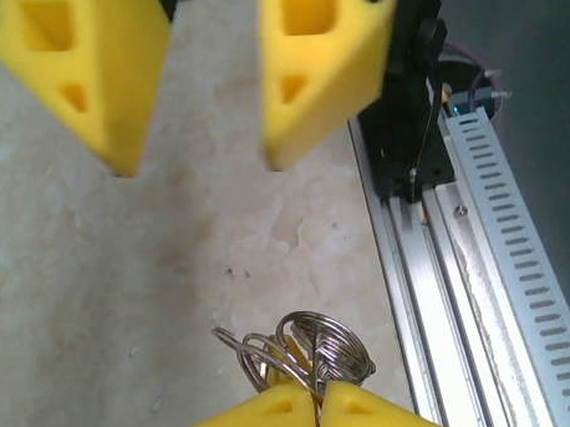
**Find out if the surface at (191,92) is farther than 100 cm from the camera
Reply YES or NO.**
NO

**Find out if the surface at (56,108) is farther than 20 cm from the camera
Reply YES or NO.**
NO

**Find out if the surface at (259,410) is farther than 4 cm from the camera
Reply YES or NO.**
YES

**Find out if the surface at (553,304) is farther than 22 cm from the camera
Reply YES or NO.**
YES

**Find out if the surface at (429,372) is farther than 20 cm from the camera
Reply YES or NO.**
YES

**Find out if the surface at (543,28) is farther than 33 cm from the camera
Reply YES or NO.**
YES

